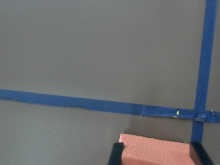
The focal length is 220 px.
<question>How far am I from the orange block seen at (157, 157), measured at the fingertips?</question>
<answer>0.4 in</answer>
